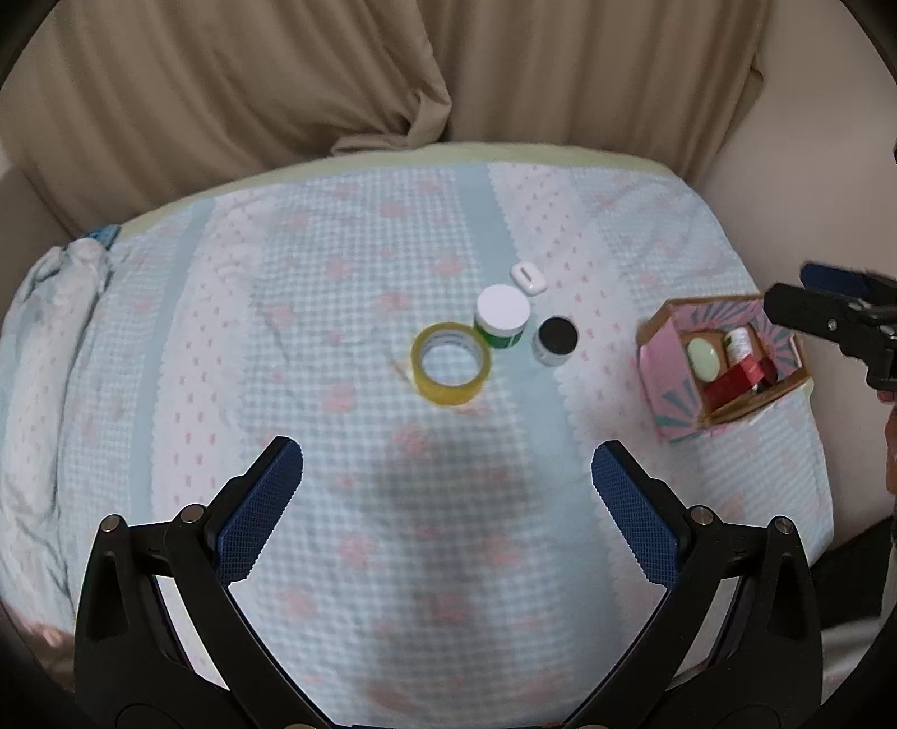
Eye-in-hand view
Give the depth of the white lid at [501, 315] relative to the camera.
45.2 centimetres

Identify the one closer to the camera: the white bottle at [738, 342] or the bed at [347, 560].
The bed

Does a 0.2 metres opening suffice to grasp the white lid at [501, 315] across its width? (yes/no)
Yes

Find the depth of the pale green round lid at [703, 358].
42.3 centimetres

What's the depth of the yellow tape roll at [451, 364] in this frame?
47.2 centimetres

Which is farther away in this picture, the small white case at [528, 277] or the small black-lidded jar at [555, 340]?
The small white case

